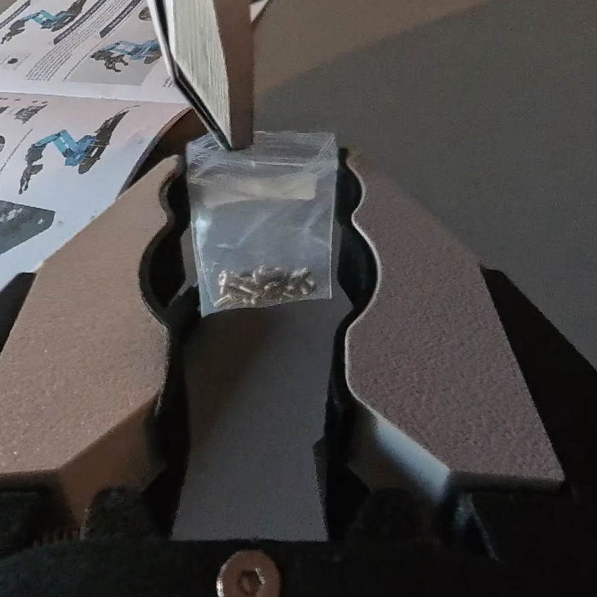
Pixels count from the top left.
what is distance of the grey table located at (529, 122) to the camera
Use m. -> 0.263 m.
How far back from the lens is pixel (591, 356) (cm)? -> 20.0 cm.
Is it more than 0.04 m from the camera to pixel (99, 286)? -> Yes.
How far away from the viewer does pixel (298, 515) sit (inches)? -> 7.6 in.
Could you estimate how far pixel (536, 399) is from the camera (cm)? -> 7.7 cm.
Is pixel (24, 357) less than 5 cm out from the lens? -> No.
